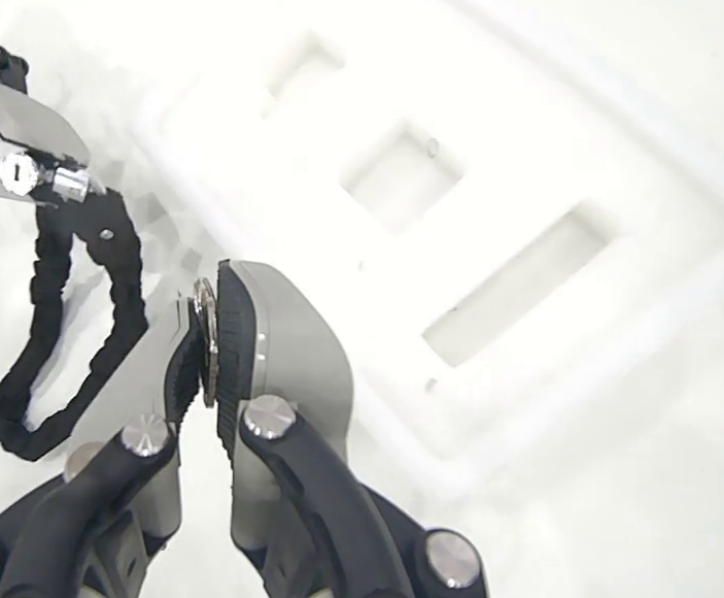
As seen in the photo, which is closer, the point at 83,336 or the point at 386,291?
the point at 386,291

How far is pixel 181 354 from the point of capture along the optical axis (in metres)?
0.101

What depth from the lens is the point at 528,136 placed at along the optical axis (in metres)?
0.283

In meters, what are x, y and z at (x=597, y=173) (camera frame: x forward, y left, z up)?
(0.276, -0.112, 0.061)

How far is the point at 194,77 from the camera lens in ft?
1.012

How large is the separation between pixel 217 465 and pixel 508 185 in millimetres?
244

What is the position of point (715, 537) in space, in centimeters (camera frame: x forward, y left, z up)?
(27.9, -17.1, -11.7)

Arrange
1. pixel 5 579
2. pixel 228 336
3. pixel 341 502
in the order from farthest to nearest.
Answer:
pixel 228 336, pixel 341 502, pixel 5 579

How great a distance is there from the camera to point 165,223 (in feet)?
1.127

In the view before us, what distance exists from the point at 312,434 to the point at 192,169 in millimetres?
262

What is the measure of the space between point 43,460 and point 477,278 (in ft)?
1.112

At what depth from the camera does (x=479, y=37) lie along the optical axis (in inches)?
11.52

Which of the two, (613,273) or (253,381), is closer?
(253,381)

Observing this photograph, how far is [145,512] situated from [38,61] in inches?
18.42

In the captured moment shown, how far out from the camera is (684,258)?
0.264m

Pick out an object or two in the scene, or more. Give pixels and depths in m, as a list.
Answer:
- keyhole (22, 170): 0.211 m

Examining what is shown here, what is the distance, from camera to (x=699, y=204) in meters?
0.266

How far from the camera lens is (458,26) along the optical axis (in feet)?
0.968
